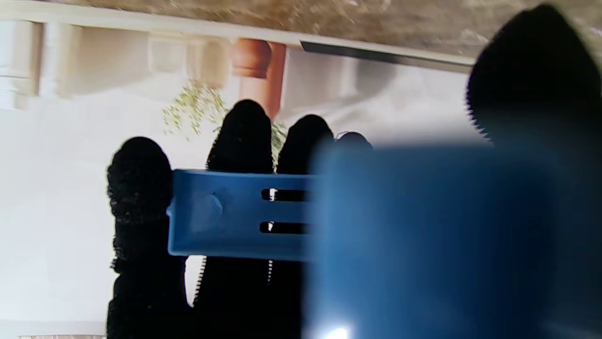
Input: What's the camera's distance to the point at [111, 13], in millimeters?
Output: 419 millimeters
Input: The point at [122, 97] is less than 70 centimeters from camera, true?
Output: Yes
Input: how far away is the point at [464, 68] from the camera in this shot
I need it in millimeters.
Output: 492 millimeters
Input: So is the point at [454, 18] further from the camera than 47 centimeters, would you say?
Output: No
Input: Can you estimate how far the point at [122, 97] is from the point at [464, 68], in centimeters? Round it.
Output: 68 centimeters
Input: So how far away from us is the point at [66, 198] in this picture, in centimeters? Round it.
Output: 56 centimeters
